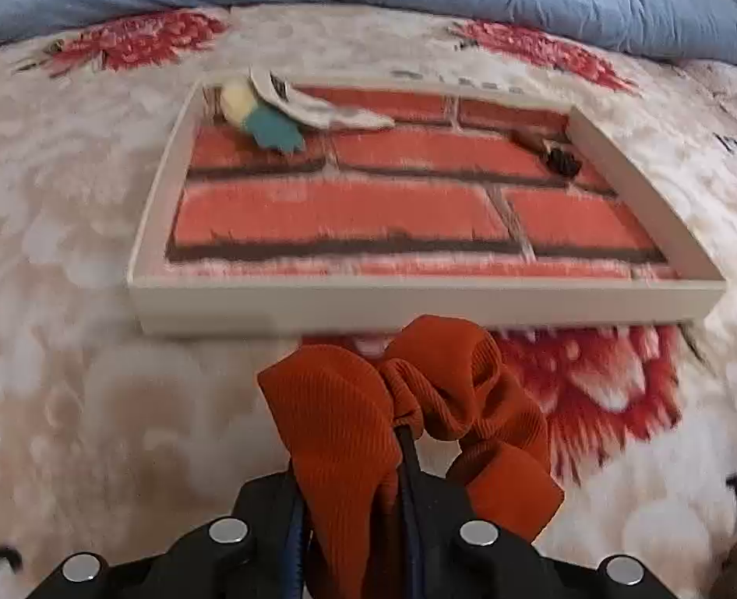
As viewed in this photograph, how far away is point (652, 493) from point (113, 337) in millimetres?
258

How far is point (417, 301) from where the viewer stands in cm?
20.7

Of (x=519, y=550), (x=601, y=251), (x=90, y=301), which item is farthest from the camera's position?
(x=601, y=251)

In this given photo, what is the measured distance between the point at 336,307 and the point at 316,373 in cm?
9.9

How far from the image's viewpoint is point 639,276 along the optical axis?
0.913 feet

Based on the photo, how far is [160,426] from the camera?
0.176 metres

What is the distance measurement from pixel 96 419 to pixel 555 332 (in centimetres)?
22.3

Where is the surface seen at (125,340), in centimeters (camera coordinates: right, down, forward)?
(-11.1, 1.8, 20.0)

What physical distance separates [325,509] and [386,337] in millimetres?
139

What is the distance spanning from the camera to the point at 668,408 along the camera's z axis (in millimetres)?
213

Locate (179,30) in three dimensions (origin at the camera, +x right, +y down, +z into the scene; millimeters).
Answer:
(-247, -362, 535)

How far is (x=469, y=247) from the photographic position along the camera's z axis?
27.2 cm

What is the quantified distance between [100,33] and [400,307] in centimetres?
64.0

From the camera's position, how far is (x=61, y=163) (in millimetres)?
295

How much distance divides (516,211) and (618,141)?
0.224 m

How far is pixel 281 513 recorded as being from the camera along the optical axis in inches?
3.22

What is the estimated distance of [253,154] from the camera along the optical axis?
0.313 m

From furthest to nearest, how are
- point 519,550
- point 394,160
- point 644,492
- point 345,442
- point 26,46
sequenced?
point 26,46, point 394,160, point 644,492, point 345,442, point 519,550

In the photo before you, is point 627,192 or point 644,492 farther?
point 627,192

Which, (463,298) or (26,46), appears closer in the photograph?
(463,298)

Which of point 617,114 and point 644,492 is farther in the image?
point 617,114

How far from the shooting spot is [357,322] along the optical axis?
0.213 m

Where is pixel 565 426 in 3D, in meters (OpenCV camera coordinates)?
(0.089, 0.056, 0.199)
